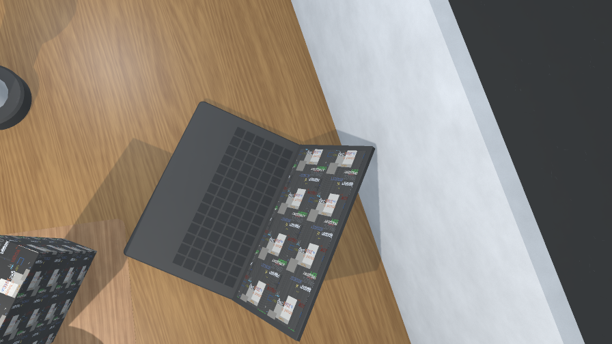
The estimated depth of the laptop at x=251, y=215 from the camera is 30in.
Relative to the camera, the surface at x=334, y=272 sits at a depth of 30in.
The camera sees the surface at x=556, y=260 at a depth of 66in.
The distance from the camera to the surface at x=288, y=162 is 31in.
